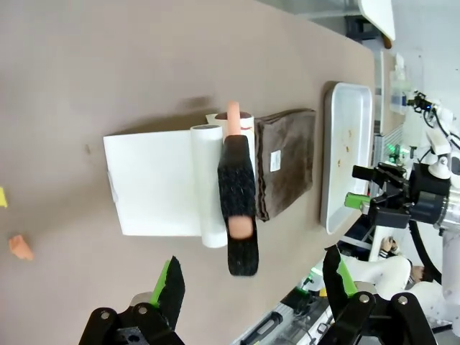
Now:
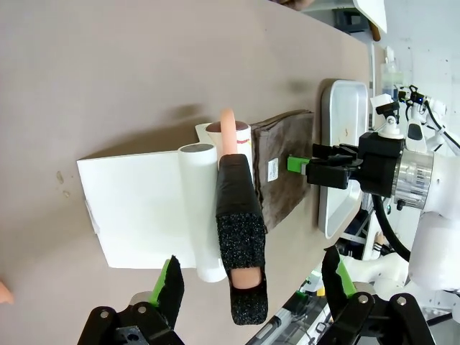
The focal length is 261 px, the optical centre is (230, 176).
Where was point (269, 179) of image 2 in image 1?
[271, 169]
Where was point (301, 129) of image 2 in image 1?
[304, 126]
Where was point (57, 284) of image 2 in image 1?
[74, 247]
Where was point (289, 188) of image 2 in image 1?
[291, 180]
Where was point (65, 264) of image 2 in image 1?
[84, 229]
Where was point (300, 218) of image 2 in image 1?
[302, 213]
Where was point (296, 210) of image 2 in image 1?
[298, 204]
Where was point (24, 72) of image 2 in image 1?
[62, 60]
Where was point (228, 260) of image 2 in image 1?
[226, 208]
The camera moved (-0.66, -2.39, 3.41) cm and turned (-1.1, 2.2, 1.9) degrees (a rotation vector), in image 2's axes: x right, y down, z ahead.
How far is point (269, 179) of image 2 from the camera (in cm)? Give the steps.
Same point in image 1: (271, 169)
Lens distortion: small
Corrected for the turn = (271, 169) rotated by (1.1, -2.2, -1.9) degrees = (260, 163)
Shift in y = 163 − 179 = -16 px
Pixels from centre = 163 − 176 = -13 px
Depth = (focal length × move down − pixels from centre × move ahead) / shift = (261 × (-2.39) − (-13) × 3.41) / (-16) = (-623.79 − (-44.33)) / (-16) = -579.46 / (-16) = 36.2 cm
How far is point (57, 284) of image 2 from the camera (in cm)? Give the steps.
Same point in image 1: (74, 247)
Lens distortion: too large to triangulate
Depth by eye ≈ 17.9 cm
